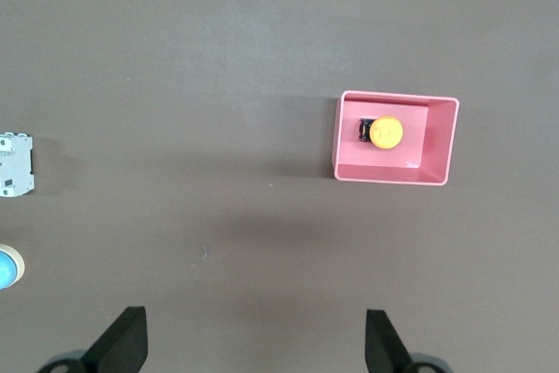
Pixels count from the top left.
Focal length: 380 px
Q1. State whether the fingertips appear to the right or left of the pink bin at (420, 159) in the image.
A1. left

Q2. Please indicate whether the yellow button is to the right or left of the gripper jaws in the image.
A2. right

